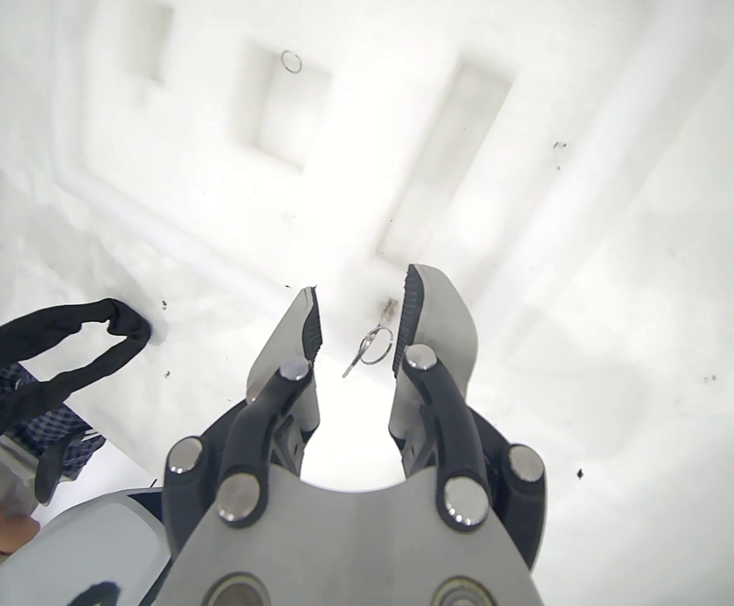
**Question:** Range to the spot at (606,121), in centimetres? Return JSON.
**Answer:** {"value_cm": 11}

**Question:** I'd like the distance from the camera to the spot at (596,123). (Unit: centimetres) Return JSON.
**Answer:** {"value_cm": 11}

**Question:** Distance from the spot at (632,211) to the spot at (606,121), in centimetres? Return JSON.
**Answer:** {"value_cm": 5}

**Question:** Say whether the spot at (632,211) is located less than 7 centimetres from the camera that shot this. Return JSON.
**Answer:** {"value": false}

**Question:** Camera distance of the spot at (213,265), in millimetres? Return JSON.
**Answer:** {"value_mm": 194}

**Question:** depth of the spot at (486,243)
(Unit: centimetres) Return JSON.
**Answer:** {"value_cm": 14}

